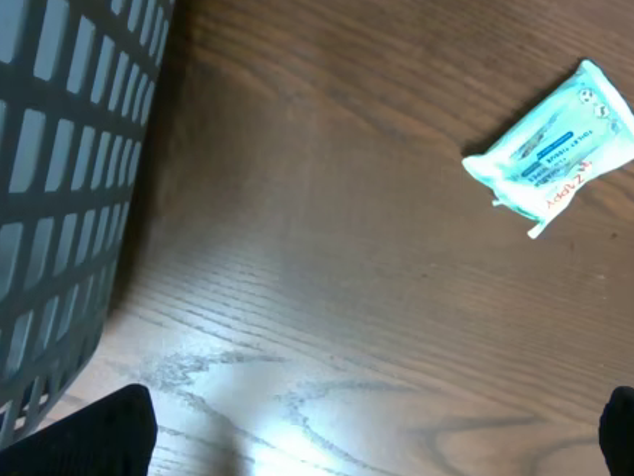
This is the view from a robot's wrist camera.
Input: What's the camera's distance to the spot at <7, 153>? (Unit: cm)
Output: 14.9 centimeters
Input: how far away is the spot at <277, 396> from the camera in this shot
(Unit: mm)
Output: 361 millimeters
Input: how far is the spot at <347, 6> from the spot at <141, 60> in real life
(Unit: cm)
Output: 15.2 centimeters
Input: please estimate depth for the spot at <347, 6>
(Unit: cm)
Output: 33.5 centimeters
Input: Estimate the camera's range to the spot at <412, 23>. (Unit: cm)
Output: 33.9 centimeters
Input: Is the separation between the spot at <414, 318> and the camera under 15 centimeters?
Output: No
